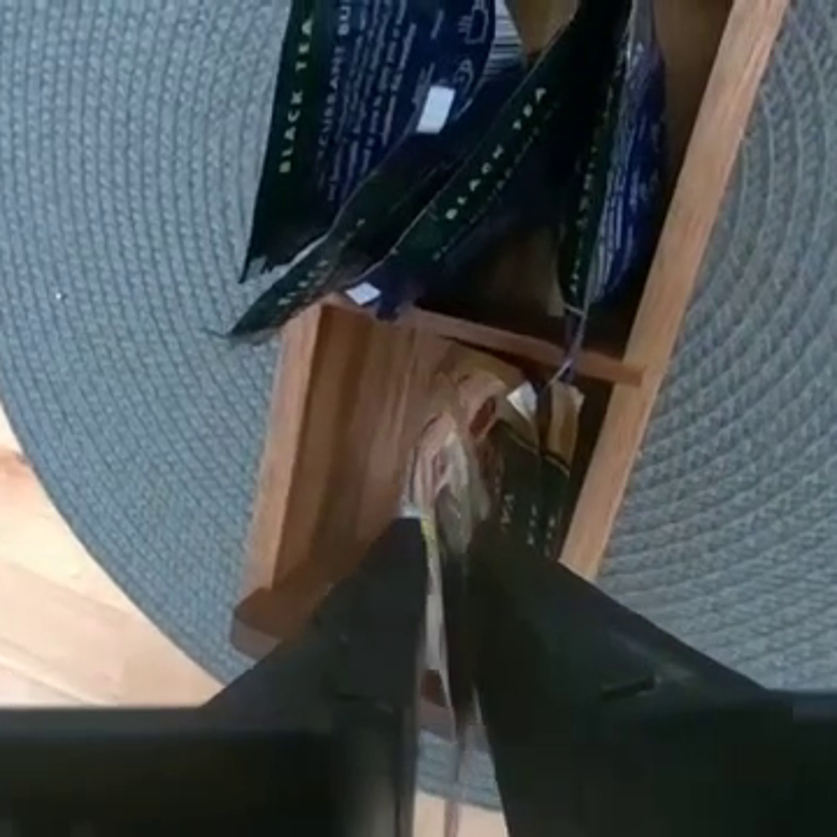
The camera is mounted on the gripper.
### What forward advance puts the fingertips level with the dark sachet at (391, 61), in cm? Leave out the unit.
4.0

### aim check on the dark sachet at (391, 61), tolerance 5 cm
No

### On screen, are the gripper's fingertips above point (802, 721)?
Yes

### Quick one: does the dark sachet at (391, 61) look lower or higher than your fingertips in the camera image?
Higher

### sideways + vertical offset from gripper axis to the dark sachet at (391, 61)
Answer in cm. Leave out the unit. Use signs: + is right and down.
[-0.8, -6.8]

